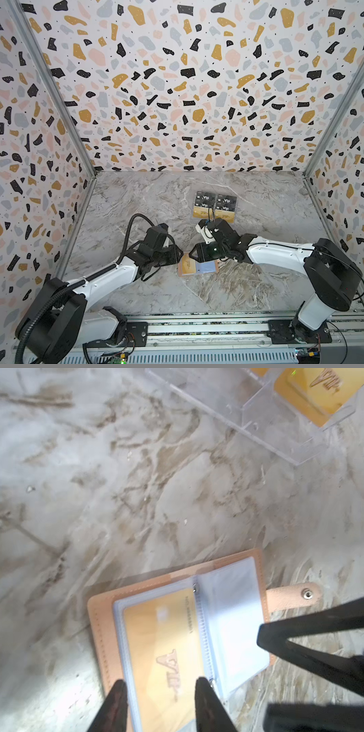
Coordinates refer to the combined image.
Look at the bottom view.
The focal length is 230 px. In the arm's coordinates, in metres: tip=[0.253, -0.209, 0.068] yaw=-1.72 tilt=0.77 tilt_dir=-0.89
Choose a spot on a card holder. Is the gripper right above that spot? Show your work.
Card holder: at (102, 620)
Where the gripper would land: (115, 657)
Error right in the image ≈ -0.008 m
Error up in the image ≈ 0.020 m
Image right, in the arm's axes = (cos(yaw), sin(yaw)) = (cos(-1.72), sin(-1.72)) = (-0.149, -0.989)
Image up, in the arm's axes = (-sin(yaw), cos(yaw)) = (0.989, -0.149)
Move = error right · image right + error up · image up = -0.008 · (-0.149, -0.989) + 0.020 · (0.989, -0.149) = (0.021, 0.005) m
Goal = tip + move = (0.253, -0.209) + (0.021, 0.005) = (0.274, -0.204) m
Length of the move = √(0.021² + 0.005²) = 0.022 m
Lined up (within 0.02 m)? 0.022 ≥ 0.02, so no
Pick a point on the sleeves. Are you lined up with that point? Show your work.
Sleeves: at (231, 624)
Where the gripper would land: (115, 657)
Error right in the image ≈ 0.096 m
Error up in the image ≈ 0.008 m
Image right, in the arm's axes = (cos(yaw), sin(yaw)) = (cos(-1.72), sin(-1.72)) = (-0.149, -0.989)
Image up, in the arm's axes = (-sin(yaw), cos(yaw)) = (0.989, -0.149)
Move = error right · image right + error up · image up = 0.096 · (-0.149, -0.989) + 0.008 · (0.989, -0.149) = (-0.006, -0.096) m
Goal = tip + move = (0.253, -0.209) + (-0.006, -0.096) = (0.247, -0.305) m
Length of the move = √((-0.006)² + (-0.096)²) = 0.096 m
Lined up (within 0.02 m)? 0.096 ≥ 0.02, so no
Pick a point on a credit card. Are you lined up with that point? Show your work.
Credit card: at (157, 652)
Where the gripper would land: (115, 657)
Error right in the image ≈ 0.028 m
Error up in the image ≈ -0.002 m
Image right, in the arm's axes = (cos(yaw), sin(yaw)) = (cos(-1.72), sin(-1.72)) = (-0.149, -0.989)
Image up, in the arm's axes = (-sin(yaw), cos(yaw)) = (0.989, -0.149)
Move = error right · image right + error up · image up = 0.028 · (-0.149, -0.989) + (-0.002) · (0.989, -0.149) = (-0.006, -0.027) m
Goal = tip + move = (0.253, -0.209) + (-0.006, -0.027) = (0.247, -0.236) m
Length of the move = √((-0.006)² + (-0.027)²) = 0.028 m
Lined up (within 0.02 m)? 0.028 ≥ 0.02, so no
